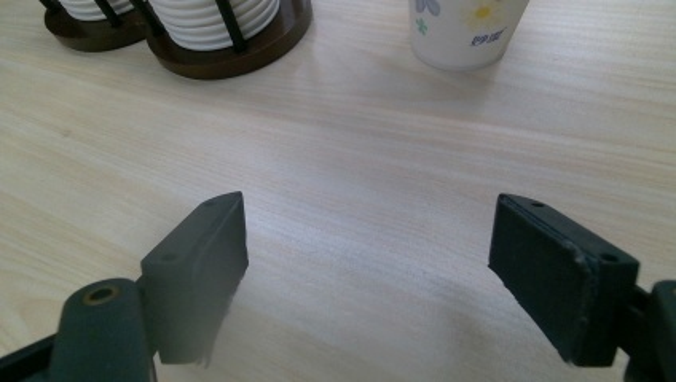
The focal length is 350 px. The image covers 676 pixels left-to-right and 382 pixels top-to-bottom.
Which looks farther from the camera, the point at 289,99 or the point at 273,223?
the point at 289,99

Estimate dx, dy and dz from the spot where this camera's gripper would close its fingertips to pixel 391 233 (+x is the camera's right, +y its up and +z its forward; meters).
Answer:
(0.013, -0.011, 0.030)

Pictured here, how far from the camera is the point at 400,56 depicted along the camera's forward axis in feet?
0.634

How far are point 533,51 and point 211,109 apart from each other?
0.579ft

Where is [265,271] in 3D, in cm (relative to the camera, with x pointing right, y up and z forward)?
(-2.9, -3.3, 14.1)

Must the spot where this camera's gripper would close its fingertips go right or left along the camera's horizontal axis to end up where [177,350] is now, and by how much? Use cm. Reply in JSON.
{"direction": "left", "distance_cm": 4.0}

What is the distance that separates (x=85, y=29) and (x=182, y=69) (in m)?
0.094

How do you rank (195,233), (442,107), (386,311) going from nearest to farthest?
(195,233) < (386,311) < (442,107)

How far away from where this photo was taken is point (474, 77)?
0.179m

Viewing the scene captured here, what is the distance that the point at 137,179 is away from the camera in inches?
6.85

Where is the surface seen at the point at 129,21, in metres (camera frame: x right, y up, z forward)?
(-0.138, 0.113, 0.228)

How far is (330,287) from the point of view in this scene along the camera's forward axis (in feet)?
0.441

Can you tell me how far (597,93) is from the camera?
16.4 cm

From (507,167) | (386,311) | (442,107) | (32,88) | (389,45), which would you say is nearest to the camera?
(386,311)

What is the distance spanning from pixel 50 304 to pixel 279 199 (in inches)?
4.17

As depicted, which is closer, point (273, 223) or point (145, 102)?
point (273, 223)

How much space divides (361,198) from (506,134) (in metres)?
0.074

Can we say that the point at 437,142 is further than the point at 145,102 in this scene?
No

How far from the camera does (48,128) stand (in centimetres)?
20.3

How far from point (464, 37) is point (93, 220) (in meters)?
0.197

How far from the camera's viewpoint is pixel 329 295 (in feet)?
0.436

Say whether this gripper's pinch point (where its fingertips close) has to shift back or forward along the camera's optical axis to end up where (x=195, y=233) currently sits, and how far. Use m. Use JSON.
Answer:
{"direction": "back", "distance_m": 0.036}

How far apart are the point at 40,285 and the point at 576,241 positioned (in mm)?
199

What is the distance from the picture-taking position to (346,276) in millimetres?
136

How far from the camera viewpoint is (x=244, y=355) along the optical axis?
0.126 meters

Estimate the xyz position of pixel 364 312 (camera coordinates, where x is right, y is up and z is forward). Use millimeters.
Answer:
(10, -45, 128)

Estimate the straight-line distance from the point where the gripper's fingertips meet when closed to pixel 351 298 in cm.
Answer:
3.9
